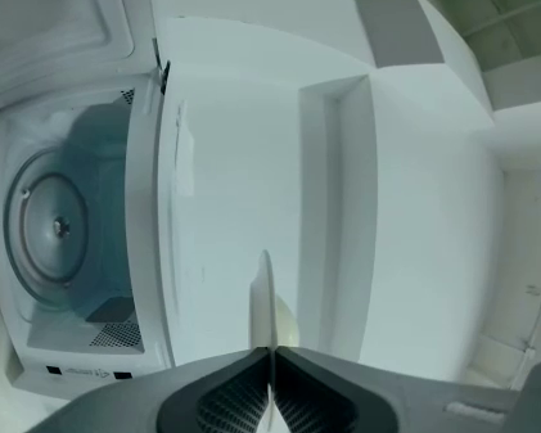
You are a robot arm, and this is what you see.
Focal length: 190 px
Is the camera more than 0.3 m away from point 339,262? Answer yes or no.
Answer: Yes.
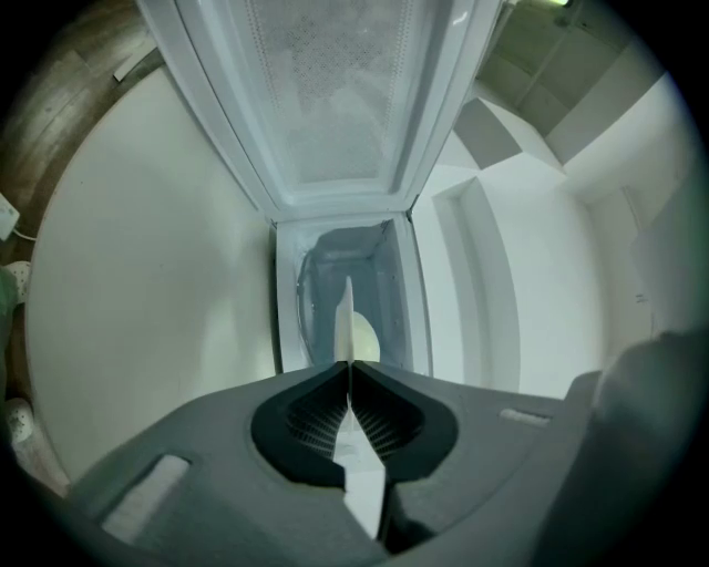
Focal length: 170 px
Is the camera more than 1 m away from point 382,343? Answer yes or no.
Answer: No.
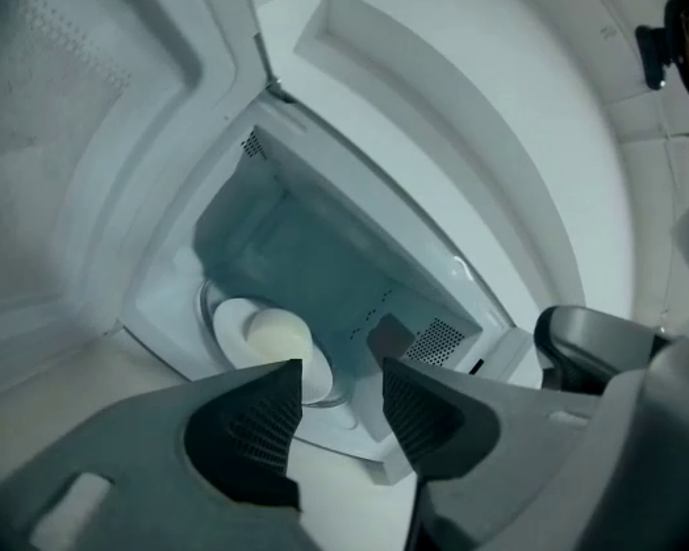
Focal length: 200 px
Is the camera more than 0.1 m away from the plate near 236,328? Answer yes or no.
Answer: Yes.
